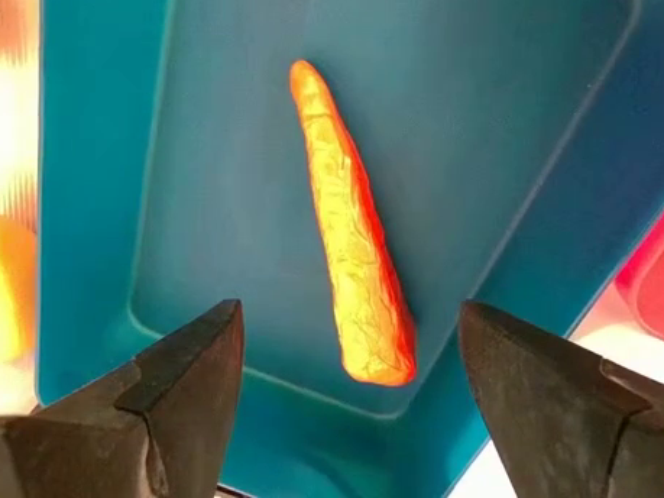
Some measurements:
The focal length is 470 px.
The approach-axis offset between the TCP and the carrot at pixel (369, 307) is eight centimetres.
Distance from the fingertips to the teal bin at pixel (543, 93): thirteen centimetres.
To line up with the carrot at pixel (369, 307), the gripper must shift right.
